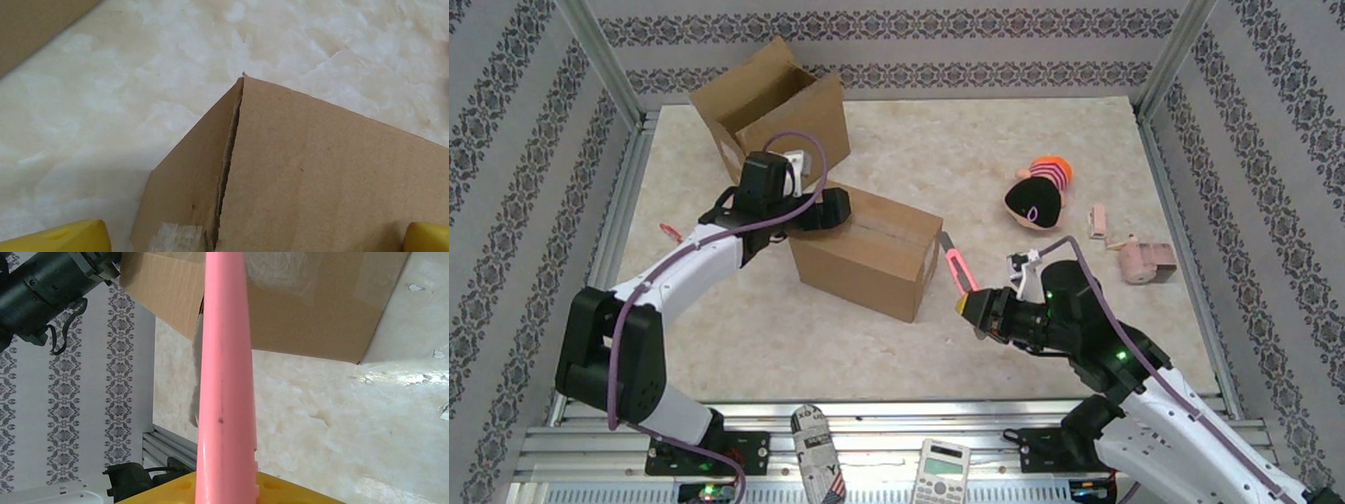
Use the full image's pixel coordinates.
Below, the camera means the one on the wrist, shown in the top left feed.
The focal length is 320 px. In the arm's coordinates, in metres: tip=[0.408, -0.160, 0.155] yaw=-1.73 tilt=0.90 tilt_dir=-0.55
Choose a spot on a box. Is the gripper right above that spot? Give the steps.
Box: at (339, 192)
Going straight down, the gripper lands at: (255, 238)
Gap right in the image ~ 0.019 m
Gap up in the image ~ 0.013 m
Image right, in the arm's axes = (cos(yaw), sin(yaw)) = (cos(-1.73), sin(-1.73)) = (-0.159, -0.987)
Image up, in the arm's axes = (-sin(yaw), cos(yaw)) = (0.987, -0.159)
Move = gap right * image right + gap up * image up = 0.019 * (-0.159, -0.987) + 0.013 * (0.987, -0.159) = (0.010, -0.021) m
Goal = tip + move = (0.408, -0.160) + (0.010, -0.021) = (0.418, -0.181) m
Distance to move = sqrt(0.010**2 + (-0.021)**2) = 0.023 m
Lined up (within 0.02 m)? 0.023 >= 0.02, so no
